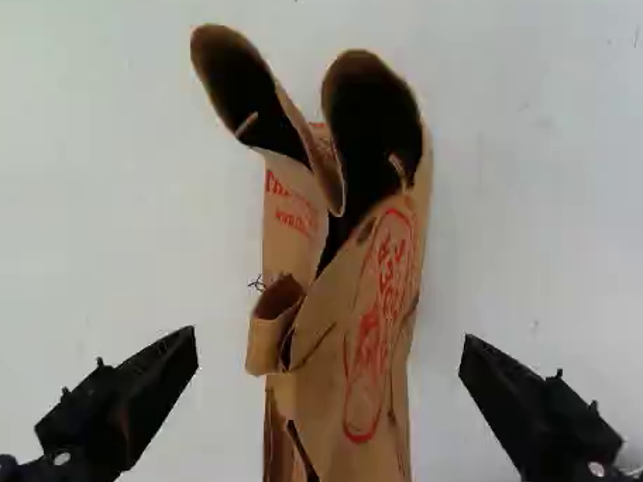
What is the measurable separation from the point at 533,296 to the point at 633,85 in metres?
0.274

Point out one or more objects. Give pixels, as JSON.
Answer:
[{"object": "bag", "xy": [351, 377]}]

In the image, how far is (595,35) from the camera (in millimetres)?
372

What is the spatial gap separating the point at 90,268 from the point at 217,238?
18.4 centimetres

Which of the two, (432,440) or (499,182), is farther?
(432,440)

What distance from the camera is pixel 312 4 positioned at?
37.1 centimetres

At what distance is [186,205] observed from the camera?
433mm

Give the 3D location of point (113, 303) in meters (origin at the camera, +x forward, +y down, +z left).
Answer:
(0.476, 0.090, 0.296)

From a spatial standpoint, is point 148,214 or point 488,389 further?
point 148,214

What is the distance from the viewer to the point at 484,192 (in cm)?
42.1

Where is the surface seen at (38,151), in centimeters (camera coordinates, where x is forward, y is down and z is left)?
(41.9, -10.8, 34.4)

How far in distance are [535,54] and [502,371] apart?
0.388m

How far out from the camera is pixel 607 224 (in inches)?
16.88

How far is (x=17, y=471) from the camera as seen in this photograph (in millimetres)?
98

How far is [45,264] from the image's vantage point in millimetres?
461

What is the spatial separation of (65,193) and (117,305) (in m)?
0.160

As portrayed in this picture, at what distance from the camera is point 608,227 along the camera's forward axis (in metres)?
0.430
